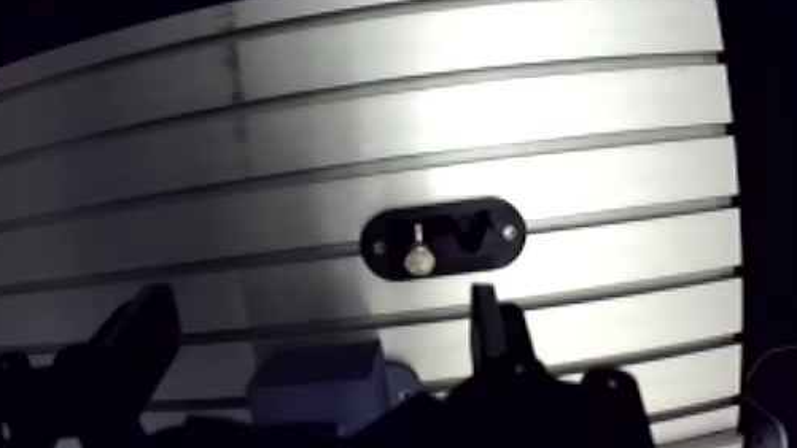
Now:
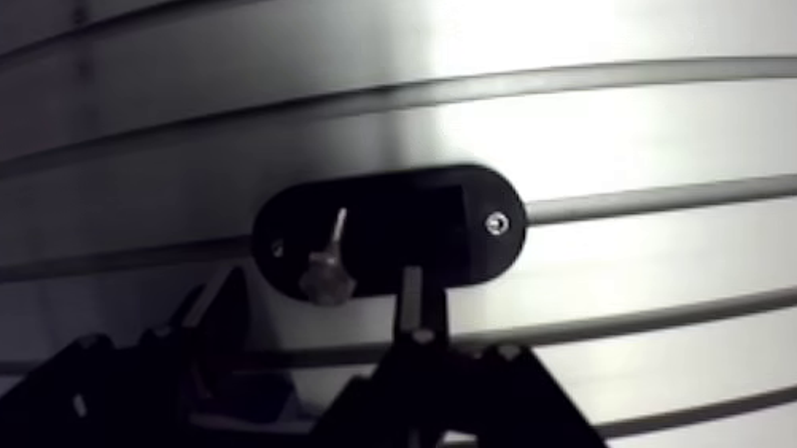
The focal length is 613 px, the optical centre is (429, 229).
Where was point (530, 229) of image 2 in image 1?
[528, 236]
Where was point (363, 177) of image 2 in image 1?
[427, 205]
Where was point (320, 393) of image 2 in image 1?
[398, 345]
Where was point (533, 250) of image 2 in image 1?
[529, 249]
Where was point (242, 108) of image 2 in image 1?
[352, 162]
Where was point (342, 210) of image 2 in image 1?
[418, 224]
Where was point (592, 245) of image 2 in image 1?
[566, 245]
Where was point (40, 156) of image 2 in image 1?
[199, 189]
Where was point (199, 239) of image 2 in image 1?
[321, 244]
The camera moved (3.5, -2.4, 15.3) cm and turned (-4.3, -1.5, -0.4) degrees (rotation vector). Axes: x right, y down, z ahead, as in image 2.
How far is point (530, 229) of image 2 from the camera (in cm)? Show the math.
In image 1: (528, 236)
Lens distortion: small
Without the rotation = (528, 236) rotated by (4.3, 1.5, 0.4) degrees = (545, 191)
Shift in y = 191 − 229 = -38 px
Pixels from centre = 191 − 229 = -38 px
Depth = (focal length × move down − pixels from centre × move ahead) / shift = (613 × (-2.4) − (-38) × 15.3) / (-38) = (-1471.2 − (-581.4)) / (-38) = -889.8 / (-38) = 23.4 cm
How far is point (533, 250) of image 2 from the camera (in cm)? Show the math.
In image 1: (529, 249)
Lens distortion: small
Without the rotation = (529, 249) rotated by (4.3, 1.5, 0.4) degrees = (546, 204)
Shift in y = 204 − 250 = -46 px
Pixels from centre = 204 − 229 = -25 px
Depth = (focal length × move down − pixels from centre × move ahead) / shift = (613 × (-2.4) − (-25) × 15.3) / (-46) = (-1471.2 − (-382.5)) / (-46) = -1088.7 / (-46) = 23.7 cm
